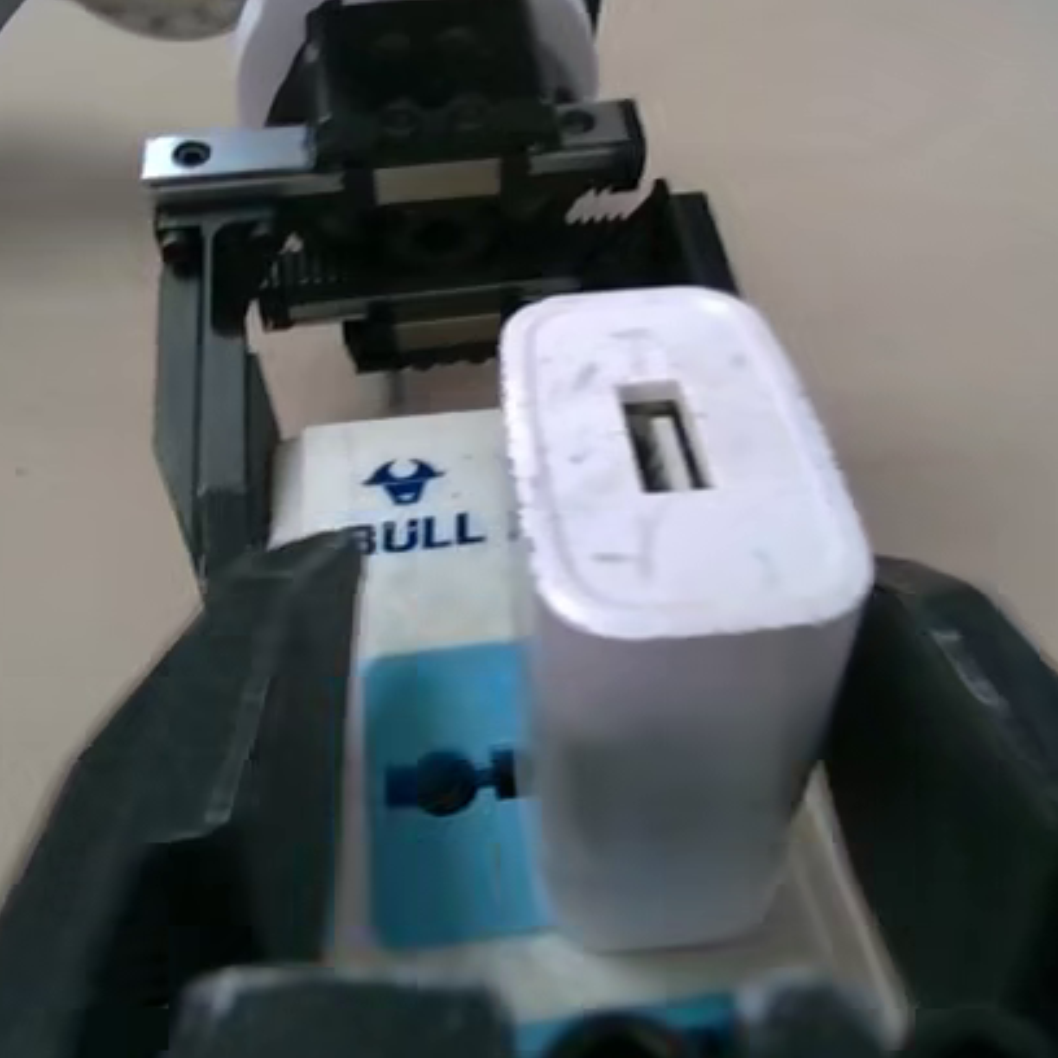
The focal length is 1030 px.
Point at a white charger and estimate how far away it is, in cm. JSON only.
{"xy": [688, 519], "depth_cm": 7.9}
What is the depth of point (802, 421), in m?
0.09
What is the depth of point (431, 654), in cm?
11.7
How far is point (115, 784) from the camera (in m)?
0.06
